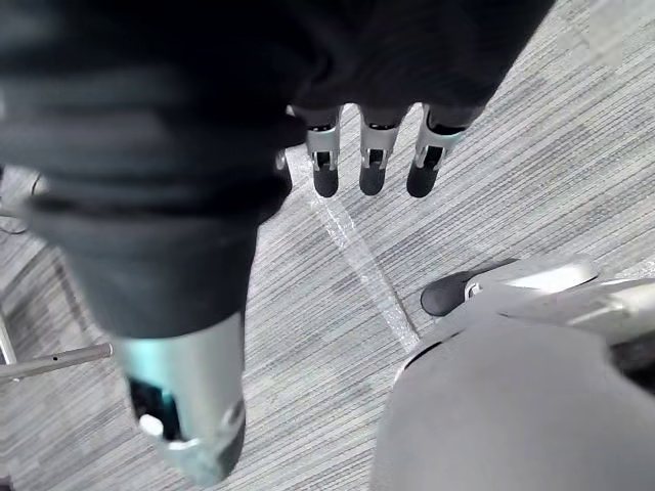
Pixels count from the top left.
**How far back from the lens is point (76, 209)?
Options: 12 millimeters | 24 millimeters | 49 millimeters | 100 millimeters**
49 millimeters

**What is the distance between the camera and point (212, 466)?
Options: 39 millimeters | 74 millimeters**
74 millimeters

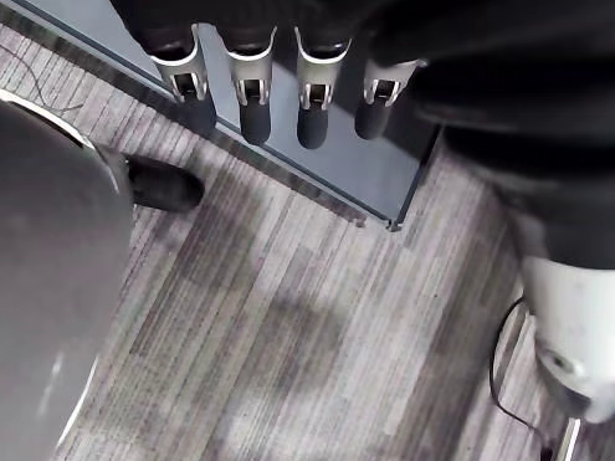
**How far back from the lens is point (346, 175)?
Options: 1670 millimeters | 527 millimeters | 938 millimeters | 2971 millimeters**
527 millimeters

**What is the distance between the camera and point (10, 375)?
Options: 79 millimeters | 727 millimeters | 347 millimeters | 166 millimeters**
166 millimeters

